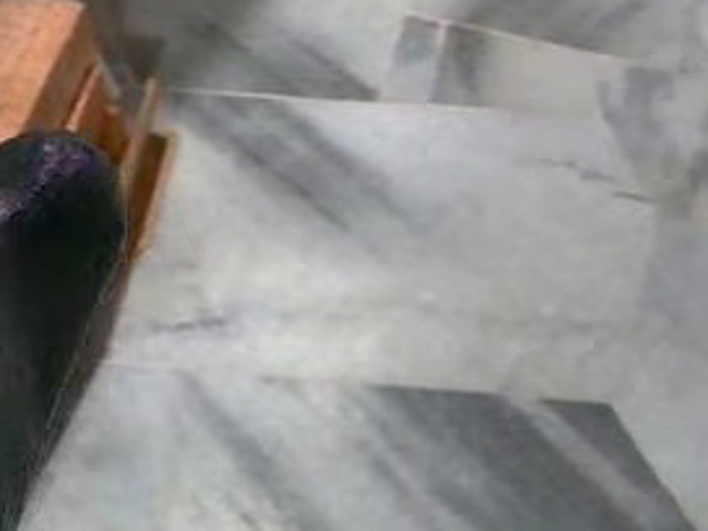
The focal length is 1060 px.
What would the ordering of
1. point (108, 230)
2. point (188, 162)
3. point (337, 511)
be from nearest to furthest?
point (108, 230) → point (337, 511) → point (188, 162)

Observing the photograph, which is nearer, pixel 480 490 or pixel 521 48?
pixel 480 490

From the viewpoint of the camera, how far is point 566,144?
3.385 feet

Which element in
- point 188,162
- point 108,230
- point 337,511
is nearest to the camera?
point 108,230

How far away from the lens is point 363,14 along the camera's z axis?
3.725 ft

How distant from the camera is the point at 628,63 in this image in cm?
109.0

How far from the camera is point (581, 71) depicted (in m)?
1.08

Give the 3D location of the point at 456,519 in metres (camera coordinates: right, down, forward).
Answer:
(0.078, 0.191, 0.845)

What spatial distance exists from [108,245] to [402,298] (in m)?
0.84

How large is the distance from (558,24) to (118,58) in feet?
1.54

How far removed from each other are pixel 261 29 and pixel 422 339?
1.333ft

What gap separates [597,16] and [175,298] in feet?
1.78

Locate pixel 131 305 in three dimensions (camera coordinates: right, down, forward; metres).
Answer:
(-0.196, 0.034, 0.943)

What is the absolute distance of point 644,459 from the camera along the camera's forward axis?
0.87m

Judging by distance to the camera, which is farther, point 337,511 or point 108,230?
point 337,511

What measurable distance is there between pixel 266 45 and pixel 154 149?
179 mm

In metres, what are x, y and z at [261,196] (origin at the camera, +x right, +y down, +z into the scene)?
(-0.088, -0.066, 1.004)

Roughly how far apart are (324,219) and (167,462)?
0.852ft

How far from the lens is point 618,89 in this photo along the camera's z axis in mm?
1069

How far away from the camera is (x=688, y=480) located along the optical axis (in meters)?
0.86

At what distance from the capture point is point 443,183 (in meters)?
1.01

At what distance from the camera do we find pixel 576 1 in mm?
1140
